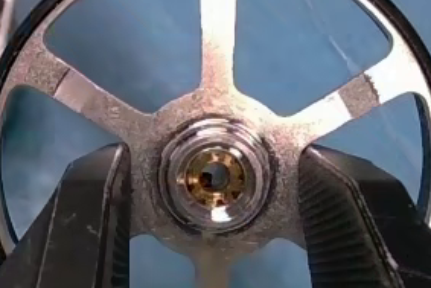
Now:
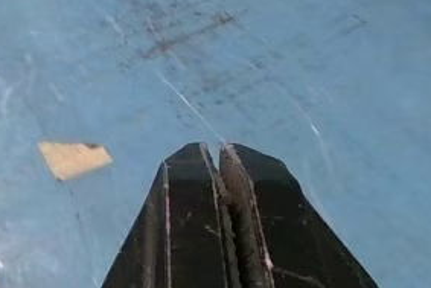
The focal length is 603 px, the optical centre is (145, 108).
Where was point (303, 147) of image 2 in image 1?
out of view
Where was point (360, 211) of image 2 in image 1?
out of view
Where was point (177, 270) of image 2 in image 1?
on the gripper
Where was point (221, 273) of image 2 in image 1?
on the gripper
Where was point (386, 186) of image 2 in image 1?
out of view
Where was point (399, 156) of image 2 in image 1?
out of view
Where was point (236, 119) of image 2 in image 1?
out of view
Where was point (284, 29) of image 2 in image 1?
out of view
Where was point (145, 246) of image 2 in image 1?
on the gripper
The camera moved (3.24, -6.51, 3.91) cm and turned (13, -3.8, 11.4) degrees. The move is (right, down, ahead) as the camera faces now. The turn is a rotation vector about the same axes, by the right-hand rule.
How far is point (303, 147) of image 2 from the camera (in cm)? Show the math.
In image 1: out of view, so can't triangulate
Depth ~ 25.3 cm
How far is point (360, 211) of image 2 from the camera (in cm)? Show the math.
In image 1: out of view, so can't triangulate
Depth ~ 22.3 cm
